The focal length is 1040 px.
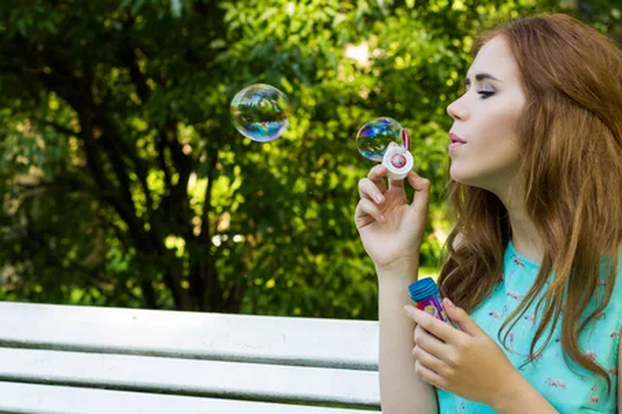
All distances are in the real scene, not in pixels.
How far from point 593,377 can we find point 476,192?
0.50 m

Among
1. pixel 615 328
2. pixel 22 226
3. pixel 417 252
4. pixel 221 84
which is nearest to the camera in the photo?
pixel 615 328

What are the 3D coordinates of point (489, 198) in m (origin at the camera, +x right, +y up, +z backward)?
(0.35, 0.02, -2.02)

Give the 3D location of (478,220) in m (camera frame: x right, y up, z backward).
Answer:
(0.32, -0.03, -2.00)

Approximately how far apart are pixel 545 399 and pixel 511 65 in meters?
0.55

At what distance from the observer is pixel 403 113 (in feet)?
15.2

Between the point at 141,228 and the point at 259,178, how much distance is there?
1.33 m

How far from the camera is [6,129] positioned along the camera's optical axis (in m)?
5.33

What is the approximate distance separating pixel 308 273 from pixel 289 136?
0.65 meters

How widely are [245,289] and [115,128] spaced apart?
1.30m

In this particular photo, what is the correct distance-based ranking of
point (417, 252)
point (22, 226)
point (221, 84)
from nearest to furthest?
point (417, 252)
point (221, 84)
point (22, 226)

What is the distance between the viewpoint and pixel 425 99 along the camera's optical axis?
455 cm

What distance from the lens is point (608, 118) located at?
5.59ft

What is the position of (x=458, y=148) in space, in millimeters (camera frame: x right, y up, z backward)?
(245, 97, -1728)

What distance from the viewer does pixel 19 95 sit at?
5.68 meters

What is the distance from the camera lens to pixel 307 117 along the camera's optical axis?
4818 mm

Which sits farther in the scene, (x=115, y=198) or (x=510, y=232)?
(x=115, y=198)

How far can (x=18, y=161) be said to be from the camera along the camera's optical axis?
17.0 ft

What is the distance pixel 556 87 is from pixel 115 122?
14.6 ft

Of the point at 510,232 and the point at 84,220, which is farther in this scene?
the point at 84,220

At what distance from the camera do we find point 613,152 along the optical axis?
66.7 inches

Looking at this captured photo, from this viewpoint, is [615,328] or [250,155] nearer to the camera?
[615,328]

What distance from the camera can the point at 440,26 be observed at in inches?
183
